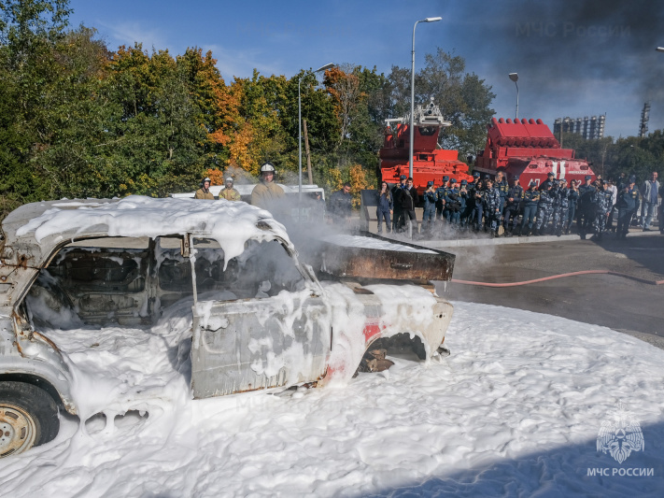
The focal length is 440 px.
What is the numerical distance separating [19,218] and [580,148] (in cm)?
7227

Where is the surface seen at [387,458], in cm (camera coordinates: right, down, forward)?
(37, 141, 297)

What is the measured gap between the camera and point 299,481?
272 cm

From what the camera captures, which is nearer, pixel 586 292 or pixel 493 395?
pixel 493 395

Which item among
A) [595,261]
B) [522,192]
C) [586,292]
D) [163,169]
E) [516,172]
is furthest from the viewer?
[163,169]

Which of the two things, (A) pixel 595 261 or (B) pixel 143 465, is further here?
(A) pixel 595 261

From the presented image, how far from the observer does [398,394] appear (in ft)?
12.5

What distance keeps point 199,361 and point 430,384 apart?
2.11 metres

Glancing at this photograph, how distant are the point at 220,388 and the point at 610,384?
11.5 ft

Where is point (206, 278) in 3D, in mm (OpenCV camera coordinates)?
(-1380, 328, 4796)

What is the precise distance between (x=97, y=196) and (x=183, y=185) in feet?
27.3

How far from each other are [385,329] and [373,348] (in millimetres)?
668

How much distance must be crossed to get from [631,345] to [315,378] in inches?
157

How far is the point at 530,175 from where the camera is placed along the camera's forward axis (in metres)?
16.6

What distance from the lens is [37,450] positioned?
2.88 meters

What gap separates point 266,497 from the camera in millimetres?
2569

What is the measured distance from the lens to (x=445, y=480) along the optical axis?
2.79m

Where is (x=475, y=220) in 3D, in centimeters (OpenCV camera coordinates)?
(468, -95, 1450)

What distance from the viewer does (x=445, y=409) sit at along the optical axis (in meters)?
3.60

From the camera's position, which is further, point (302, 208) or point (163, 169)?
point (163, 169)

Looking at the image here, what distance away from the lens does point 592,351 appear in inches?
194

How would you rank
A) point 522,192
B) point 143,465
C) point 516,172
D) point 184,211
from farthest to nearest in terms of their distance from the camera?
point 516,172 → point 522,192 → point 184,211 → point 143,465

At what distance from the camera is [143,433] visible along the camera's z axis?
123 inches
